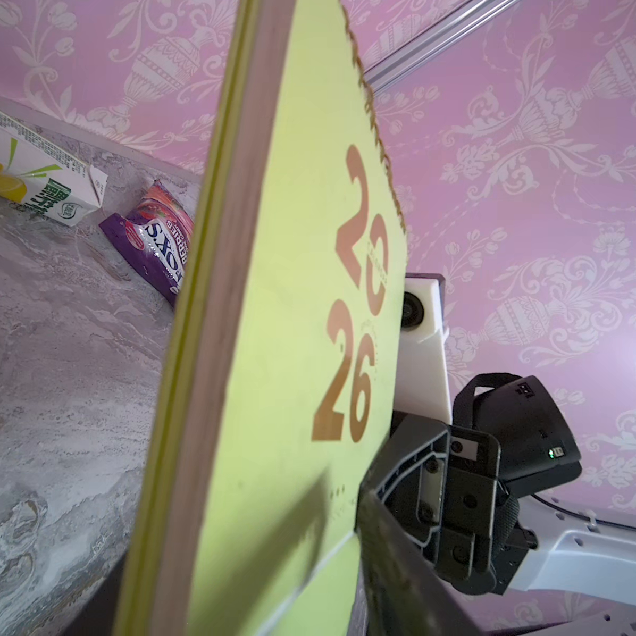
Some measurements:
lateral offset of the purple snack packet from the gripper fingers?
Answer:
13.2 cm to the left
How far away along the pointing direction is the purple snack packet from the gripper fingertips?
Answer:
32.0 cm
